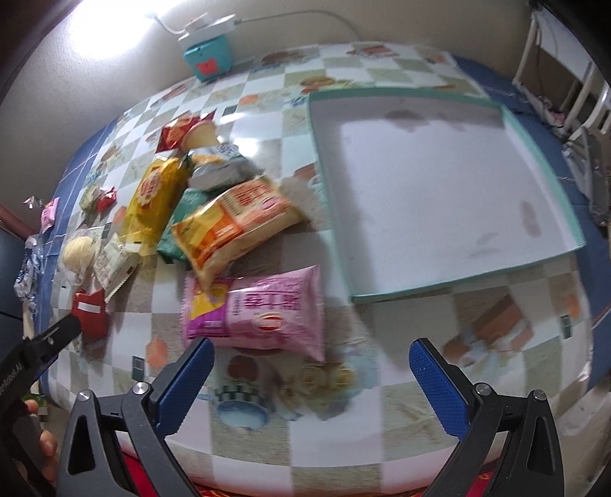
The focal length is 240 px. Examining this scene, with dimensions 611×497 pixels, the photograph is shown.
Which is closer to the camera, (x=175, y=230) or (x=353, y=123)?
(x=175, y=230)

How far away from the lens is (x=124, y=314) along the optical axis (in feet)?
0.622

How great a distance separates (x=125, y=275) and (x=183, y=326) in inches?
4.70

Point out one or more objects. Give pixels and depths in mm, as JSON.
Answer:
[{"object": "orange-yellow cracker bag", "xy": [237, 226], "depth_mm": 150}, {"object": "long yellow bag", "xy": [153, 199], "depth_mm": 182}]

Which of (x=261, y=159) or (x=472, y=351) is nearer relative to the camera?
(x=472, y=351)

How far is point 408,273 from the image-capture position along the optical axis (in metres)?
0.168

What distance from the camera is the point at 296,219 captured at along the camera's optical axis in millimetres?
176

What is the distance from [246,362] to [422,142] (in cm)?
27.1

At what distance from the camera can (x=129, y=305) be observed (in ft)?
0.629

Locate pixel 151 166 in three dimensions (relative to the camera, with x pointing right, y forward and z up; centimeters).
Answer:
(-17.2, 19.6, 11.3)

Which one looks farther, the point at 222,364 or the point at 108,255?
the point at 108,255

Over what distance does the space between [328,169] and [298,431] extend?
22.1 cm

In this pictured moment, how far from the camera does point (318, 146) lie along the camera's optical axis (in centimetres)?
21.4

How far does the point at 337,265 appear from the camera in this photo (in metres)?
0.179

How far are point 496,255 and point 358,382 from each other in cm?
16.2

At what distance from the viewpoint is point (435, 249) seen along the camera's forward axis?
0.171 metres

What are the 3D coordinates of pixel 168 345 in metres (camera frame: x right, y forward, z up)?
(-0.125, 0.174, -0.068)

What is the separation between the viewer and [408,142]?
207 mm
